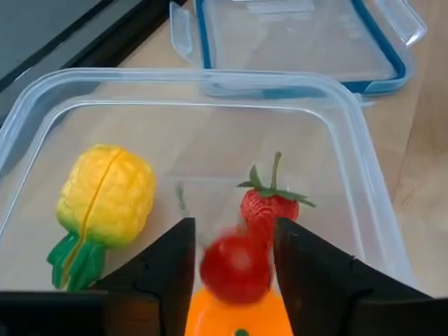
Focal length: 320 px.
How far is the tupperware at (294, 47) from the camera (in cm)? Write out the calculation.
Actual size ≈ 20.4 cm
Endpoints: (174, 47), (409, 47)
Size in pixels = 409 − 174 = 235 px
Depth = focal length × actual size / size in pixels = 320 × 20.4 / 235 = 27.8 cm
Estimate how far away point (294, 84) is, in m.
0.167
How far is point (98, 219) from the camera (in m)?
0.154
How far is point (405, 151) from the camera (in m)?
0.222
